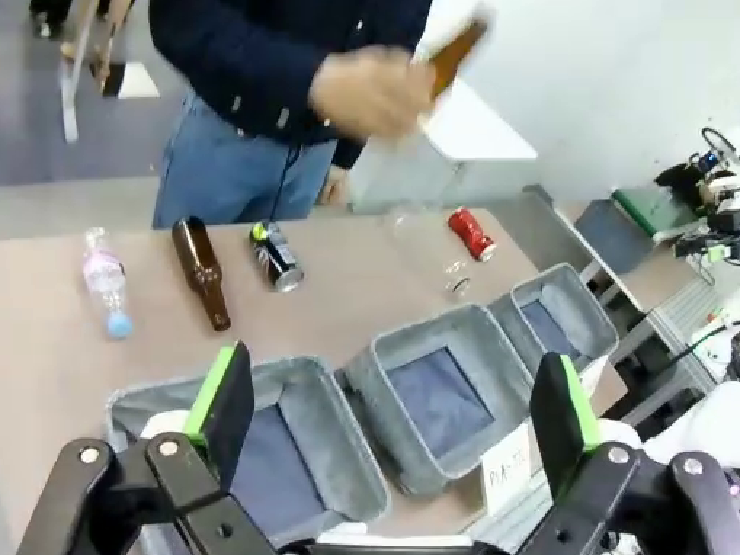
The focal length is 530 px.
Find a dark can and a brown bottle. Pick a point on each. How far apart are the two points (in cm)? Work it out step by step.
Dark can: at (279, 266), depth ~ 70.0 cm
Brown bottle: at (189, 234), depth ~ 67.0 cm
Offset across the image ~ 12.4 cm
Depth offset = 70.0 - 67.0 = 3.0 cm
Total distance = sqrt(offset across the image**2 + depth offset**2) = sqrt(12.4**2 + 3.0**2) = 12.8 cm
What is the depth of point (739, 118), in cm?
221.8
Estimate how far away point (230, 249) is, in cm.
70.9
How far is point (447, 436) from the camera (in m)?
0.672
